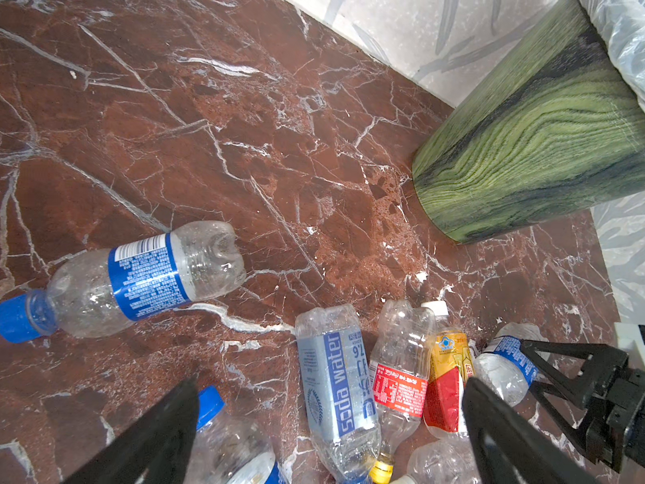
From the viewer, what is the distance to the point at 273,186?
331 millimetres

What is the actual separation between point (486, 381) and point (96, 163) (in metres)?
0.483

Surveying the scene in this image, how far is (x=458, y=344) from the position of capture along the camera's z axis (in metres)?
0.297

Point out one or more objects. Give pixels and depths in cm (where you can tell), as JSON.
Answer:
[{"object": "soda water bottle", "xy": [338, 377]}, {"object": "red-labelled bottle", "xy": [399, 377], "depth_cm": 25.9}]

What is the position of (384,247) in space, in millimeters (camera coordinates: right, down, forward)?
(86, 8, 371)

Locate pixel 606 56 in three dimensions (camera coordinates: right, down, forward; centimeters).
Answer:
(23.5, -14.3, 21.7)

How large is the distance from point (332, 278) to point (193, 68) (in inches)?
11.59

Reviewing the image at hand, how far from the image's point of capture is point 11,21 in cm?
27.1

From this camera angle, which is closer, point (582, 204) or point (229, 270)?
point (229, 270)

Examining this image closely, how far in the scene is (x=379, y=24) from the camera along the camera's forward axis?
49.2 cm

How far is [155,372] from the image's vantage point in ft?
0.761

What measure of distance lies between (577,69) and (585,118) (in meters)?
0.041

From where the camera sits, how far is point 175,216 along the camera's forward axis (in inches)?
10.85

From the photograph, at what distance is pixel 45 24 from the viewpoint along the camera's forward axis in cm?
28.2

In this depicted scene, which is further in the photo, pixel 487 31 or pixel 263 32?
pixel 487 31

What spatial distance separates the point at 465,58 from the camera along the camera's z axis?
51.5 centimetres

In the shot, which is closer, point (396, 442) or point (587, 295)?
point (396, 442)

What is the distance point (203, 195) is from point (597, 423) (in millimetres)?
471
